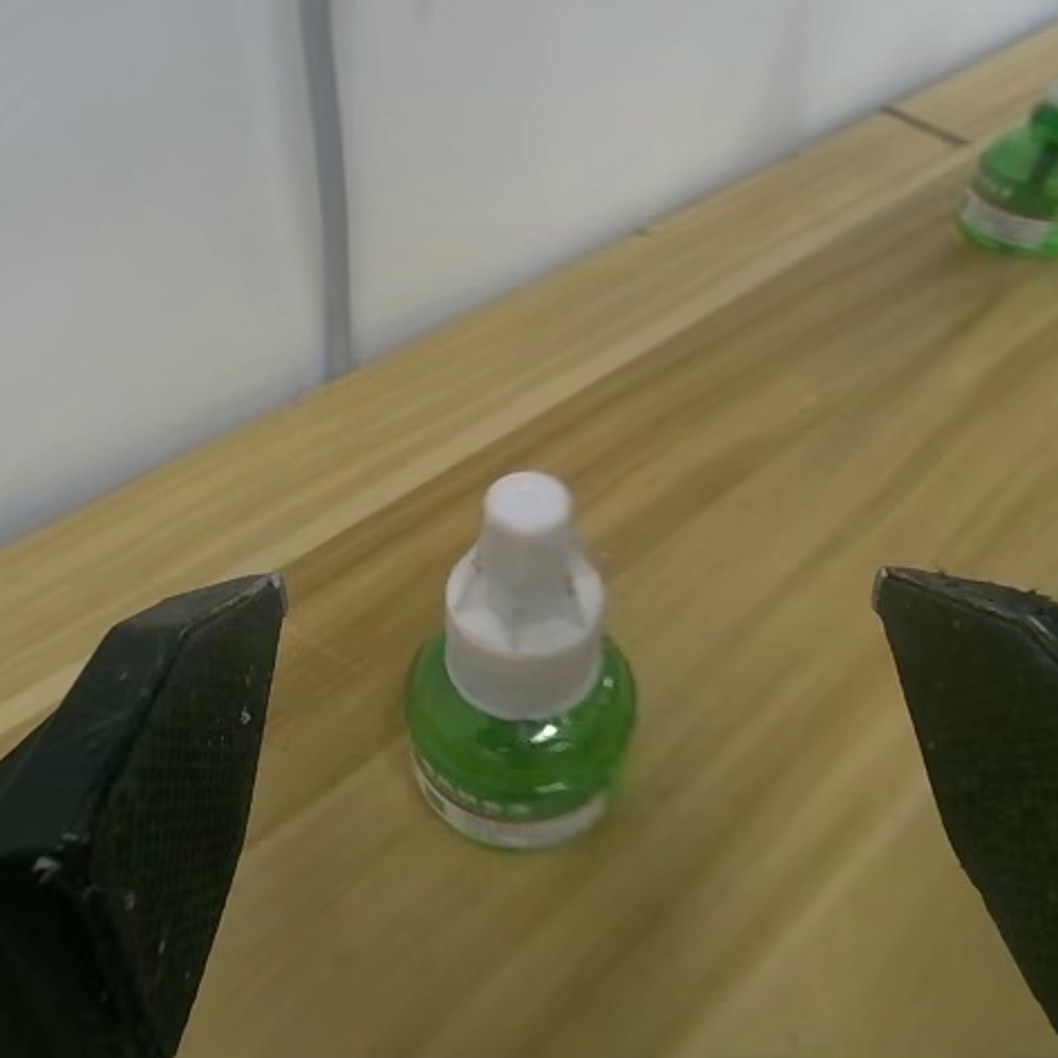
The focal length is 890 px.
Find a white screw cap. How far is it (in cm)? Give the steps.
Pixel: (524, 593)
Edges: (446, 596), (602, 596)
Size in the image = 602 - 446 = 156 px
Physical size ≈ 2.6 cm
Depth = focal length · physical size / size in the image = 890 · 2.6 / 156 = 14.8 cm
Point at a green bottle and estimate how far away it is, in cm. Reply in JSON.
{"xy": [1041, 180], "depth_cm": 30.7}
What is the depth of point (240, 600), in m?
0.088
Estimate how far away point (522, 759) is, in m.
0.157
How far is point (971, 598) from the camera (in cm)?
8.4
